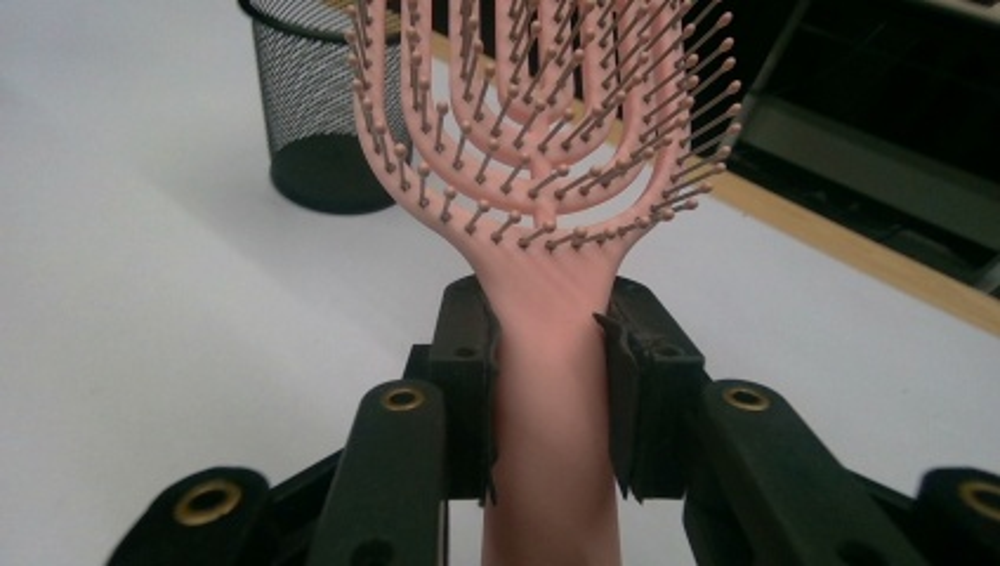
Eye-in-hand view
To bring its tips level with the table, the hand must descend four inches.
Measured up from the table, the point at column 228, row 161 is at zero inches.
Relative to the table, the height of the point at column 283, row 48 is three inches.
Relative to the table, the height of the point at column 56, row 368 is zero inches.
